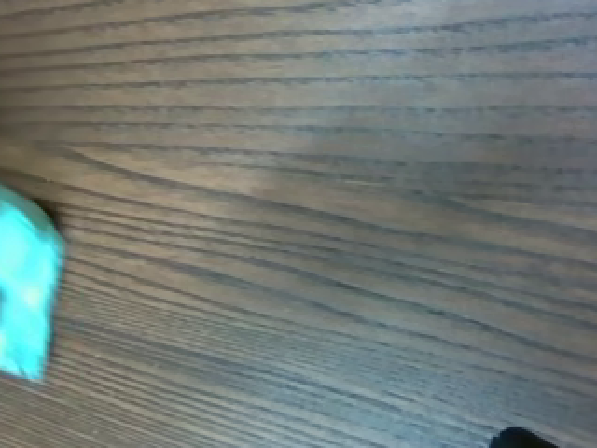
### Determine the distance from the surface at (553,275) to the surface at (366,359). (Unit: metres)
Close to 0.062 m.

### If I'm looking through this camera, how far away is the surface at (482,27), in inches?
Approximately 7.0 in.

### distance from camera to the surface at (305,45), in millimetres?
Roughly 191 mm from the viewpoint.

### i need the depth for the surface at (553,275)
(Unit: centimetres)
Maybe 18.8 cm.

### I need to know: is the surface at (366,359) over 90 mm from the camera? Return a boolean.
true

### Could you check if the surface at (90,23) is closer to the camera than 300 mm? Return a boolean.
true

